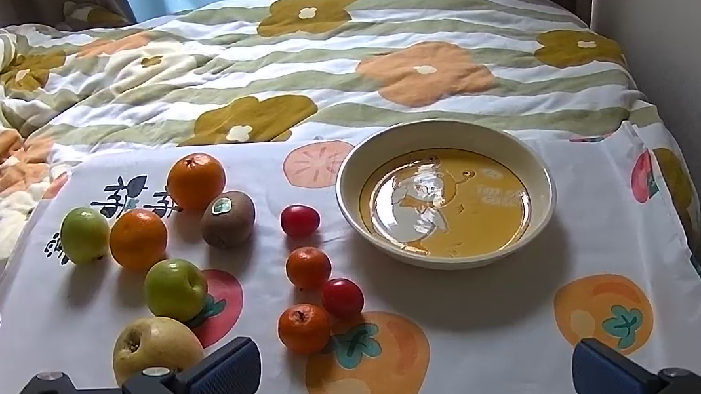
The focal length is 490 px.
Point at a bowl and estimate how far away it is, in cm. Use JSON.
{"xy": [444, 195], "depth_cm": 47.4}
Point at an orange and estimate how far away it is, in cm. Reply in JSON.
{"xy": [138, 233], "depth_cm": 39.1}
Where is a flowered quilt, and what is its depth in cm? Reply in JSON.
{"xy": [32, 100], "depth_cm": 95.7}
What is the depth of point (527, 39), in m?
1.143
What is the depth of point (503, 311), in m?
0.386
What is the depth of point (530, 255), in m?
0.426
